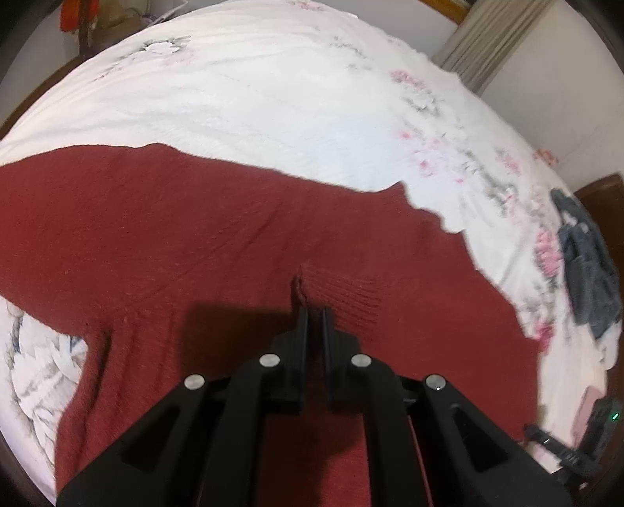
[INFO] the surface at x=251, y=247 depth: 7.0 inches.
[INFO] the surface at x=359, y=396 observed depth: 2.8 inches.
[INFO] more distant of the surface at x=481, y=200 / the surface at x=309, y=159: The surface at x=481, y=200.
